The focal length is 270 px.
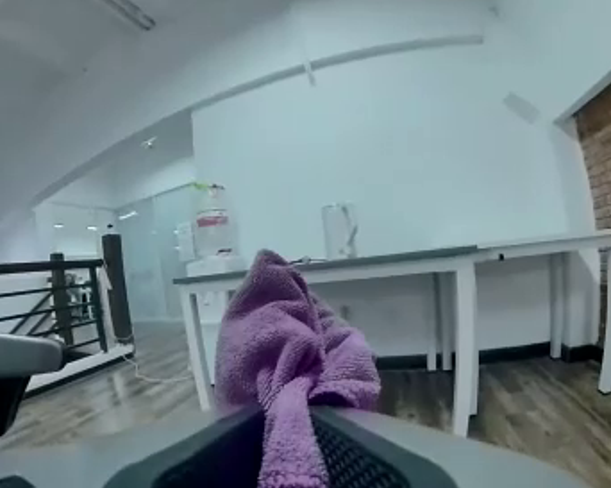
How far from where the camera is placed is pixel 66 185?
2684mm

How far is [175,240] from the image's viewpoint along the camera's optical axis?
3.257 metres

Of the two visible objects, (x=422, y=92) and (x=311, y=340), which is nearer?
(x=311, y=340)

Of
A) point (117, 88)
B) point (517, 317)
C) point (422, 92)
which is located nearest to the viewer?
point (517, 317)

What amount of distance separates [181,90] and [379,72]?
1.599 meters

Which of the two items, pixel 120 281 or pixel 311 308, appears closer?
pixel 311 308

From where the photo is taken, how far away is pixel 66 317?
2.498 metres

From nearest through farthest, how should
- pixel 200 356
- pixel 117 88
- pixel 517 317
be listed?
pixel 200 356 → pixel 517 317 → pixel 117 88

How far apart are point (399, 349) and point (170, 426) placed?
5.733 ft

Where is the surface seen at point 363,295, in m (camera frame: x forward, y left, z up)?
(1.643, -0.364, -0.319)

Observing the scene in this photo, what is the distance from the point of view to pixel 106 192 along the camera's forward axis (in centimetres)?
357.8

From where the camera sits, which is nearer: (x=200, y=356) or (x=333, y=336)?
(x=333, y=336)

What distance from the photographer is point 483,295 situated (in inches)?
56.95

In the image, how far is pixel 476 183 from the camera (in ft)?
4.794

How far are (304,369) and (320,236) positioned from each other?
5.280 ft

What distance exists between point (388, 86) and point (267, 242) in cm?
130.7

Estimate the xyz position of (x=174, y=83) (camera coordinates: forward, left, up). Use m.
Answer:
(2.067, 1.126, 1.446)

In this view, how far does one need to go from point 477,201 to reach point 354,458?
173.8 cm

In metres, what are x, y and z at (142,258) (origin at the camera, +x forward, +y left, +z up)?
(3.416, 2.302, -0.168)

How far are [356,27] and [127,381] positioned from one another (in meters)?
3.117

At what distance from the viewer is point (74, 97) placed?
249.5 centimetres

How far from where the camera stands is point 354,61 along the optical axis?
1694 millimetres

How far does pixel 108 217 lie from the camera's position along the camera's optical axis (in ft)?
11.813
